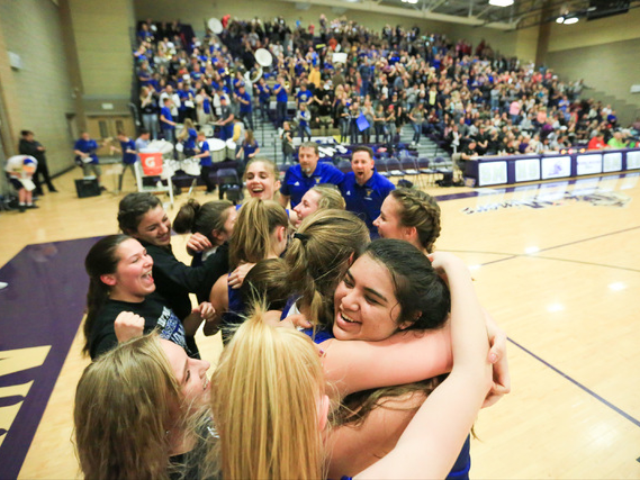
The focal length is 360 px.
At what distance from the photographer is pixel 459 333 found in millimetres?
994

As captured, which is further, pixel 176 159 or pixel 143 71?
pixel 143 71

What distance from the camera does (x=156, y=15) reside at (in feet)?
60.4

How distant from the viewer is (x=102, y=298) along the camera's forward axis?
6.16ft

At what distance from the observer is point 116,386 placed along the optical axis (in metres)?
0.93

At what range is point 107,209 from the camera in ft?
28.2

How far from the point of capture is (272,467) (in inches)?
28.2

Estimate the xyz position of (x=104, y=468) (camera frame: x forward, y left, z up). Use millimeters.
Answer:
(880, 521, -551)

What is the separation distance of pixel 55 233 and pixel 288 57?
12695 mm

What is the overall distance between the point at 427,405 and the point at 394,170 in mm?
11556

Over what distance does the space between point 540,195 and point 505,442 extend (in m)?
9.08

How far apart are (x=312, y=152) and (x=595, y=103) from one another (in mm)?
23597

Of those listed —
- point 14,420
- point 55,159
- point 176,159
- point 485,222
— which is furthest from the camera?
point 55,159

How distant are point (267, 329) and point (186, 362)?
53 centimetres

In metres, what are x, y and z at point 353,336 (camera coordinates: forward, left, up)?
(1.10, -0.10, -0.30)

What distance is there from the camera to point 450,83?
58.0 feet

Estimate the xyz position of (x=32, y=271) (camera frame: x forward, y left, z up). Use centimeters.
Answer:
(517, 406, -44)

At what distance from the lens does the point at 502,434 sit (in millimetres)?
2391

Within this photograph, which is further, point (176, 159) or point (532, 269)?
point (176, 159)

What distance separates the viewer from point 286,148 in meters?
11.2

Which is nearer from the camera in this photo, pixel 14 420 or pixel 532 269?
pixel 14 420

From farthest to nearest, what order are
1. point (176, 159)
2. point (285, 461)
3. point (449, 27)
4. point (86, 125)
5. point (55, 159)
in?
point (449, 27)
point (86, 125)
point (55, 159)
point (176, 159)
point (285, 461)

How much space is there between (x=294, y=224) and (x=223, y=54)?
15317 millimetres
